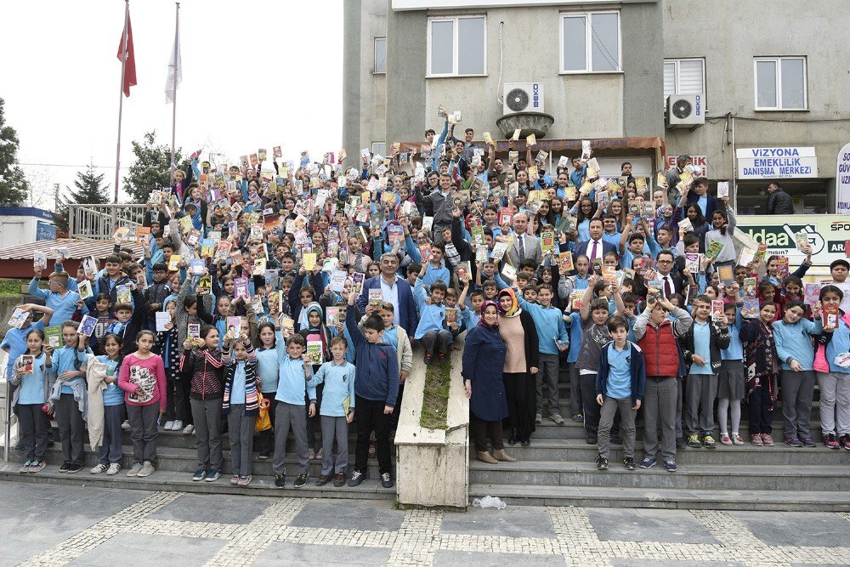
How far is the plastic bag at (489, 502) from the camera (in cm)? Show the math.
Edge pixels: (472, 501), (506, 503)
True span ≈ 36.2 cm
Span in pixels = sqrt((506 - 472)^2 + (503 - 501)^2) = 34 px
Focal length ≈ 610 px
Distance from the camera = focal length * true span / span in pixels = 610 * 36.2 / 34 = 649.5 cm
